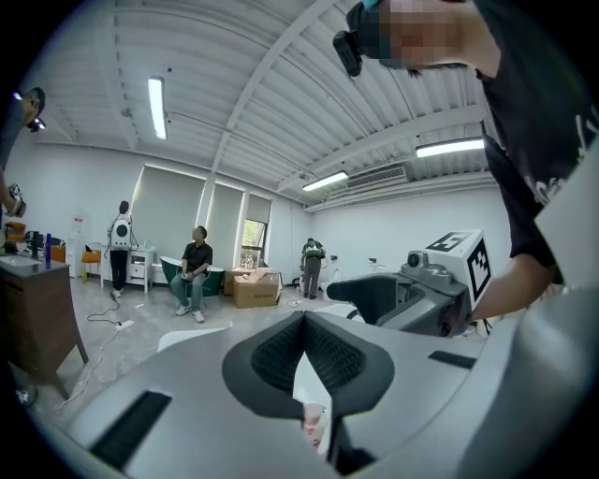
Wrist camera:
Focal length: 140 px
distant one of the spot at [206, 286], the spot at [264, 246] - The spot at [264, 246]
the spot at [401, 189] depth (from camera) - 2.61 m
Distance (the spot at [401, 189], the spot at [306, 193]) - 2.77 m
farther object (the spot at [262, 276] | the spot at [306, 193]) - The spot at [306, 193]
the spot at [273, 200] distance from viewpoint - 4.41 m
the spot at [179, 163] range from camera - 2.67 m
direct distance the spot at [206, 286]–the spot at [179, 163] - 3.13 m
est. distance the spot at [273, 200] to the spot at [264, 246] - 1.50 m
